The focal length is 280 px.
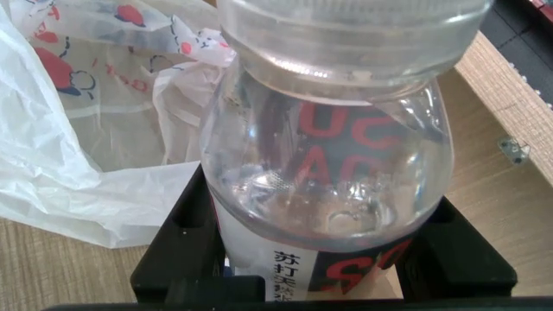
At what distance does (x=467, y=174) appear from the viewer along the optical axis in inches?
8.96

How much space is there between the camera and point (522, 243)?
208 millimetres

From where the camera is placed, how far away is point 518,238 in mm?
209
